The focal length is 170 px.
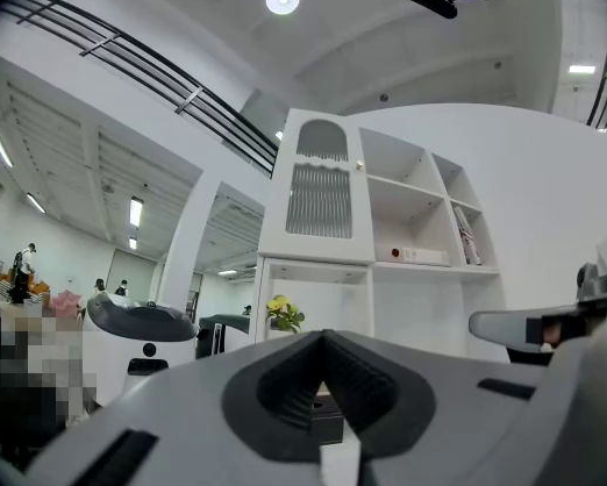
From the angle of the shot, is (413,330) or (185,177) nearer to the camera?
(413,330)

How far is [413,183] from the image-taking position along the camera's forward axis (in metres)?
0.823

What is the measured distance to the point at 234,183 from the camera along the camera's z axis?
1905 millimetres

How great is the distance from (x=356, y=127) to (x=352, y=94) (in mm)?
4216

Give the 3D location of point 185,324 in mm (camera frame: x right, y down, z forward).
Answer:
(-540, 364, 682)

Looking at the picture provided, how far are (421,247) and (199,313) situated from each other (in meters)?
6.470

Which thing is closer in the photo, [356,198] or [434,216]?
[356,198]

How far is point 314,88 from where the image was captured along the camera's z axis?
337.6 cm

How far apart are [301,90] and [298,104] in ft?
1.255

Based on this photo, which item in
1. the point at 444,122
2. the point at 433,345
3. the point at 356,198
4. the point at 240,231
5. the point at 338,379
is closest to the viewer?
the point at 338,379

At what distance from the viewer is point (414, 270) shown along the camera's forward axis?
47.9 cm

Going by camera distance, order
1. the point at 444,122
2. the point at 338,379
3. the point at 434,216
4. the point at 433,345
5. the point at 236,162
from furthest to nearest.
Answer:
the point at 236,162, the point at 444,122, the point at 433,345, the point at 434,216, the point at 338,379

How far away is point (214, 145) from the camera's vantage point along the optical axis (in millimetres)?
1719

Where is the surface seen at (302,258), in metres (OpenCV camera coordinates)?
(-0.002, 0.039, 0.435)

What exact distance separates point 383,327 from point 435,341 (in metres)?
0.320

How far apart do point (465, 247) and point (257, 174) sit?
2277mm

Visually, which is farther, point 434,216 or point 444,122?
point 444,122

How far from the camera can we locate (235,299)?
19.211 ft

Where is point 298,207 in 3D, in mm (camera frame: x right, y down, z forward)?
(-15, -97, 475)

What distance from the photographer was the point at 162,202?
2.533 metres

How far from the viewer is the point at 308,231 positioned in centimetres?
45.1

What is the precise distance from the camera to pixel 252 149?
2.483m

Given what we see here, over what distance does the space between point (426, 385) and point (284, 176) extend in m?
0.538
